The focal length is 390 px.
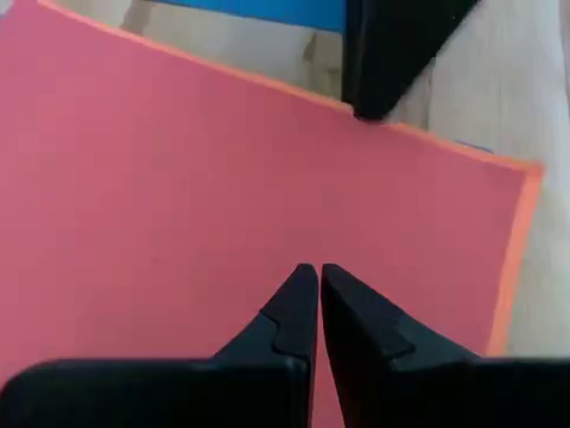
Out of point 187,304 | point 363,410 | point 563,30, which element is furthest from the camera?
point 563,30

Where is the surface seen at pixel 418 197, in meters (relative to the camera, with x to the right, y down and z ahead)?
(0.055, -0.007, 0.159)

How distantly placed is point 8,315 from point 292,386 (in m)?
0.138

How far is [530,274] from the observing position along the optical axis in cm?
15.0

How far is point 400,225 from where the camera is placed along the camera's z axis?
0.154 meters

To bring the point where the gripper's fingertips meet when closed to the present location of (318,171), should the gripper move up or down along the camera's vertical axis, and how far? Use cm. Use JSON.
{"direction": "up", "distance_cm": 3.8}

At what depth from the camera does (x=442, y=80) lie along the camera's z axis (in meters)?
0.183

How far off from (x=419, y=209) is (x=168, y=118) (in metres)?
0.113

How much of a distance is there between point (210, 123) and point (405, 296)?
0.349ft

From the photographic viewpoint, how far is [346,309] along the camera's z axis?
0.078 meters

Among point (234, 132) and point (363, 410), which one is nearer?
point (363, 410)

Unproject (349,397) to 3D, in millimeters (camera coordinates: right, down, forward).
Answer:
(13, 37, 78)

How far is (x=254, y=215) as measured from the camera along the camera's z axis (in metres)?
0.151

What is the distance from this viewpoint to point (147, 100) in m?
0.167

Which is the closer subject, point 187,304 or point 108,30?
point 187,304

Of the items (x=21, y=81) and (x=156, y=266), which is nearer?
(x=156, y=266)

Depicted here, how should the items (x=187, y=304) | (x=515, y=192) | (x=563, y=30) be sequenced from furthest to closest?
(x=563, y=30)
(x=515, y=192)
(x=187, y=304)

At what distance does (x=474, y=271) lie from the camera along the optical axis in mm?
149

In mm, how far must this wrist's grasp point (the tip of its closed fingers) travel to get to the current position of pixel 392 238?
54

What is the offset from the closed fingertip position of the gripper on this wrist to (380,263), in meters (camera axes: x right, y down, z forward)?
(0.026, -0.001, 0.039)

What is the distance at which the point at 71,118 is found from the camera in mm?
161

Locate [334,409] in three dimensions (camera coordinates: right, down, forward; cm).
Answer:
(1.6, 6.5, 12.7)

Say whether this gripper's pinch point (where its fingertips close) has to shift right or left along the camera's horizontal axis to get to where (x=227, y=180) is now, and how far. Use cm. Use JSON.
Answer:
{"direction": "left", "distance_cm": 3.4}

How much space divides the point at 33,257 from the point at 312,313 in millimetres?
117

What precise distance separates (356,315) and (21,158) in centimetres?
15.0

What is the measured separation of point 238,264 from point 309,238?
29 millimetres

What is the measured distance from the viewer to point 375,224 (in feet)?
0.504
